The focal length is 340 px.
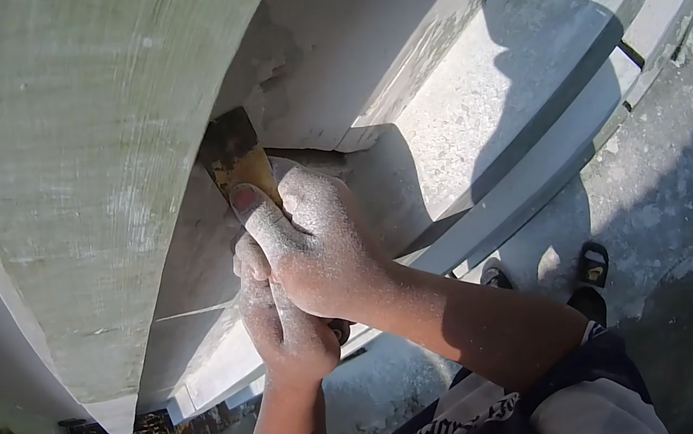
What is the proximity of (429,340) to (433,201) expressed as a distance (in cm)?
10.9

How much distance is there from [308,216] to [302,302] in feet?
0.158

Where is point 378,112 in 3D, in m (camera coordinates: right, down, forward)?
(0.026, -0.082, 0.257)

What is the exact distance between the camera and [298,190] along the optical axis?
190 millimetres

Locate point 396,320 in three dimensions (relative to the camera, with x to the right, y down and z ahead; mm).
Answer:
(33, 66, 206)

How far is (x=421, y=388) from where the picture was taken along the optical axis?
1510 mm

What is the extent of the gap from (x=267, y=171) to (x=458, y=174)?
14.2 centimetres

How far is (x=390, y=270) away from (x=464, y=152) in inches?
4.27

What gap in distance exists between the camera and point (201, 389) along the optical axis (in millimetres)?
705

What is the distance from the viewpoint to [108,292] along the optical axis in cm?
11.4

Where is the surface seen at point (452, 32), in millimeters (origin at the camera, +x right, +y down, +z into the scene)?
(85, -139, 220)

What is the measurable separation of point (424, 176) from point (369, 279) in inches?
4.47

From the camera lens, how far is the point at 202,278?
1.065ft

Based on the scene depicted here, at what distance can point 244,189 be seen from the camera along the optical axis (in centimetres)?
19.2

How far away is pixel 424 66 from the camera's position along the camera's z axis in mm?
238

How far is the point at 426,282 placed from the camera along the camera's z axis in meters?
0.218

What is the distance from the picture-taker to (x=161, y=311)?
34.6 cm

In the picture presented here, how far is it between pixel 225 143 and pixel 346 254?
0.311ft
